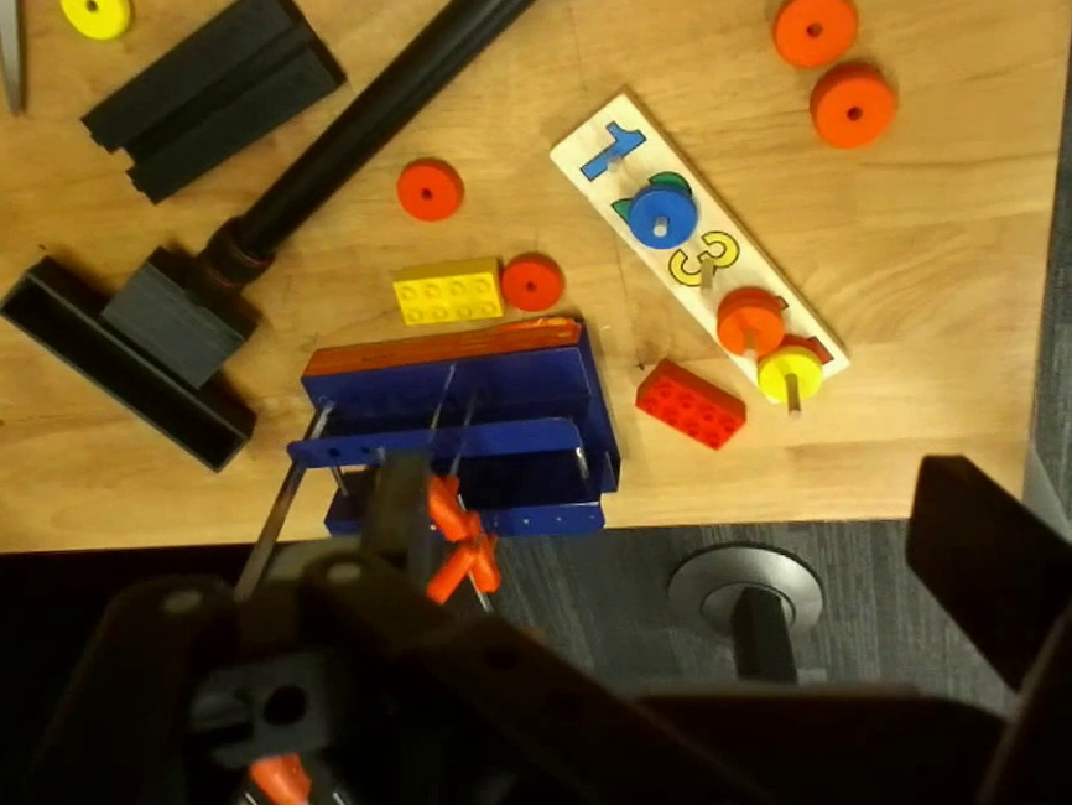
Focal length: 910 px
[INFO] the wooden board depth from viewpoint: 52.0 centimeters.
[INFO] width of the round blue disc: 3.8 centimeters.
